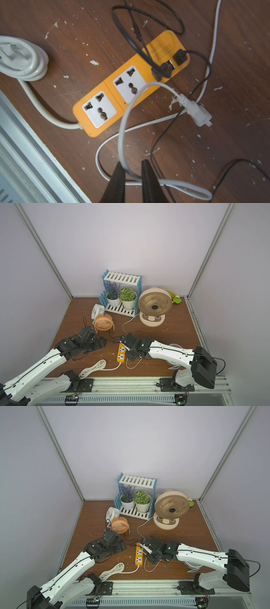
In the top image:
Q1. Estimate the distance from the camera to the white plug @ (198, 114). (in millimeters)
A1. Around 149 mm.

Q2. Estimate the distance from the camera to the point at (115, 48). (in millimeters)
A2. Around 172 mm.

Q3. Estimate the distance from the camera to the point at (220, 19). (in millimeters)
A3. Around 173 mm.

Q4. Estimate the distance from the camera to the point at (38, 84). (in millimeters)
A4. Around 173 mm.

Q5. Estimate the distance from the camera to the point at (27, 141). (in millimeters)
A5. Around 178 mm.

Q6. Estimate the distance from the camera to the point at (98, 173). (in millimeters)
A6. Around 177 mm.

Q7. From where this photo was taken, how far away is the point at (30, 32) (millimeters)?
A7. Roughly 173 mm.

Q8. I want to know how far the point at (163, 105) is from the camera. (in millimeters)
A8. That's 174 mm.

